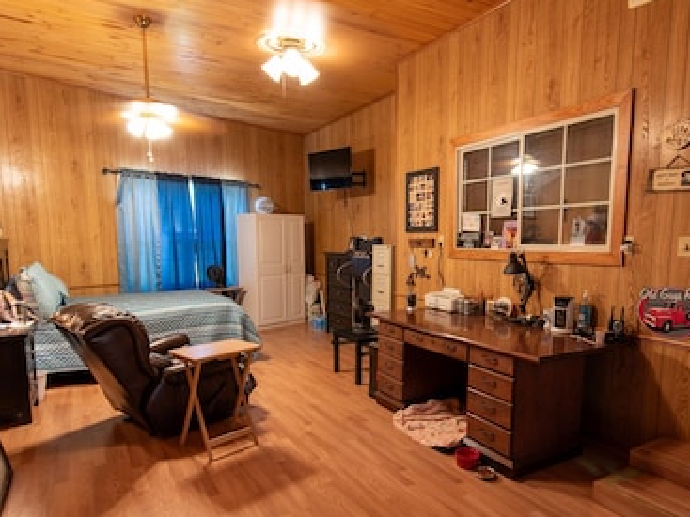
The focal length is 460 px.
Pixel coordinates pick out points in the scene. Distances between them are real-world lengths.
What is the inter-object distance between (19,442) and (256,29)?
348 cm

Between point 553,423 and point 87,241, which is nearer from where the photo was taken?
point 553,423

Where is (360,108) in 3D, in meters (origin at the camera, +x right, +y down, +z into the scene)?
(0.23, -1.93, 6.15)

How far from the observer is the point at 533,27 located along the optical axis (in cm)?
313

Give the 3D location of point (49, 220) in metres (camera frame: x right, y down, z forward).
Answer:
(-3.38, -0.39, 5.55)

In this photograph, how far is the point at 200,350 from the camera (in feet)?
9.45

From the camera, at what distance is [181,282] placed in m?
6.40

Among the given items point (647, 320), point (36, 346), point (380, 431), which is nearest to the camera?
point (647, 320)

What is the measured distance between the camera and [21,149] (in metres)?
5.39

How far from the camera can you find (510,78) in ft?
10.8

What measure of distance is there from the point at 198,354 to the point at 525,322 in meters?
2.15

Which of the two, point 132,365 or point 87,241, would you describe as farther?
point 87,241

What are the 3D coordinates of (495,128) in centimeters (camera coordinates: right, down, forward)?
(113, -94, 339)

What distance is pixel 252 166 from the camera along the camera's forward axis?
23.2 feet

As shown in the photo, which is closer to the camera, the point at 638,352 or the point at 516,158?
the point at 638,352

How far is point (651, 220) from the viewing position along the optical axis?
8.06 feet

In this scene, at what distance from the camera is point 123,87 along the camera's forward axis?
568 cm

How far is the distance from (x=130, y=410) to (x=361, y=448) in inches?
61.0

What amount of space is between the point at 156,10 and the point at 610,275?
3692mm

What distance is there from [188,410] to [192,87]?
12.7ft

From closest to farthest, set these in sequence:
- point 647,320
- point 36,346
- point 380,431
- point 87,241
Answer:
point 647,320
point 380,431
point 36,346
point 87,241

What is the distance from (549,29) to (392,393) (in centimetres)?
276

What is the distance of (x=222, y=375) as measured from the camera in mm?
3172
